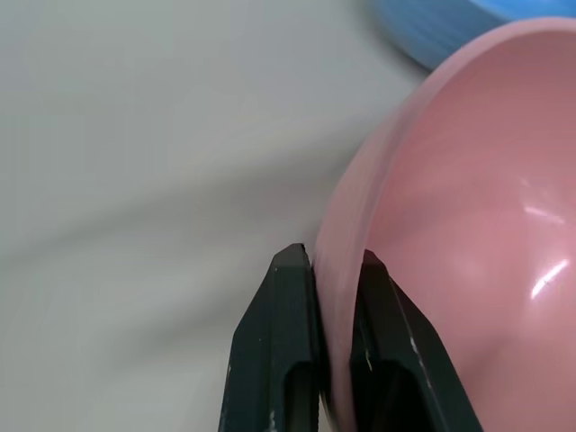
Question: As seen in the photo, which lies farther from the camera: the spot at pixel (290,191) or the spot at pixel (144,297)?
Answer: the spot at pixel (290,191)

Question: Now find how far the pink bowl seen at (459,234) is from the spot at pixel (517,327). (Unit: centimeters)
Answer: 4.6 cm

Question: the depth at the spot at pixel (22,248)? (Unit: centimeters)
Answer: 12.2 cm

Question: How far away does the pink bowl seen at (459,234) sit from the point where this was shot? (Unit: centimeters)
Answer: 12.9 cm

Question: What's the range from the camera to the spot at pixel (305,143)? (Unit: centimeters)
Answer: 16.1 cm

